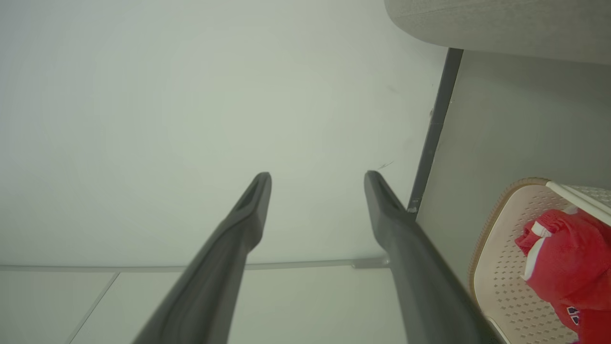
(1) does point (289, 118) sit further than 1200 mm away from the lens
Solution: No
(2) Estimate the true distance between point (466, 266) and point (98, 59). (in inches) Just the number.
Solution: 46.6
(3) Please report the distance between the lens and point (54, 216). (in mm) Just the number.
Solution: 889
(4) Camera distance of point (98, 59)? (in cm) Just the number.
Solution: 59.6
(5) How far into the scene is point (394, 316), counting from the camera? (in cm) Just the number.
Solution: 87.6
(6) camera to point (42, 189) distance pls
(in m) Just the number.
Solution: 0.819
